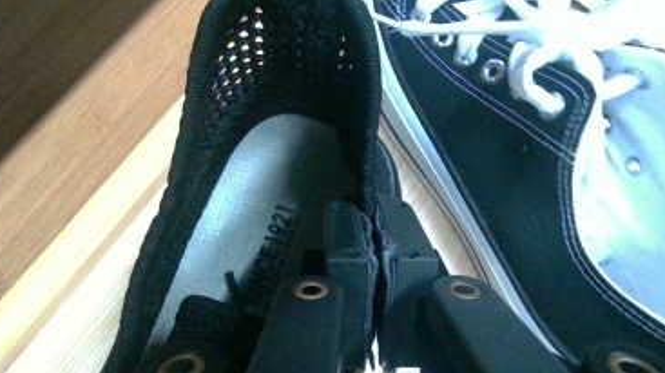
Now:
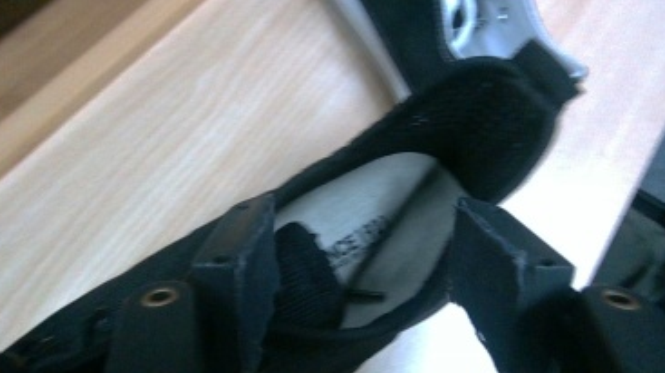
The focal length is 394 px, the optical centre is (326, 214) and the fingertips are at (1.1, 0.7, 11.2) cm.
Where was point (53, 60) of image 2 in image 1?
[38, 221]
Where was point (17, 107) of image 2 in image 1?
out of view
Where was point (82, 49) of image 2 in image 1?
[73, 205]
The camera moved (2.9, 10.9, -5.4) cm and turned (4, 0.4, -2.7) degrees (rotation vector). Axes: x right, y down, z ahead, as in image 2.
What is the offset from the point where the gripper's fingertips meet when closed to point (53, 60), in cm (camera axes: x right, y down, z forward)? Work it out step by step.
Match in image 1: (38, 221)
Lens distortion: small
With the camera's turn undone = (38, 221) rotated by (-4, -0.4, 2.7) degrees = (32, 235)
Parallax in y = 235 - 60 = 175 px
Pixels from centre = 235 - 214 = 21 px
Depth = (focal length * move down - pixels from centre * move ahead) / parallax = (394 * 10.9 - 21 * (-5.4)) / 175 = (4294.6 - (-113.4)) / 175 = 4408 / 175 = 25.2 cm
Right of the camera: about -17.7 cm
Down from the camera: about -10.0 cm
From the fingertips = (right, down, depth) - fingertips = (-17.7, -10.0, 25.2) - (1.1, 0.7, 11.2) = (-18.8, -10.7, 14.0) cm
Between the fingers? no
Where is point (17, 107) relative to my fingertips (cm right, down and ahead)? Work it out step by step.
Match in image 1: out of view, so can't triangulate
Depth by eye: about 23.7 cm
Right of the camera: about -18.8 cm
Down from the camera: about -6.5 cm
From the fingertips = (right, down, depth) - fingertips = (-18.8, -6.5, 23.7) - (1.1, 0.7, 11.2) = (-19.9, -7.2, 12.5) cm
Between the fingers? no
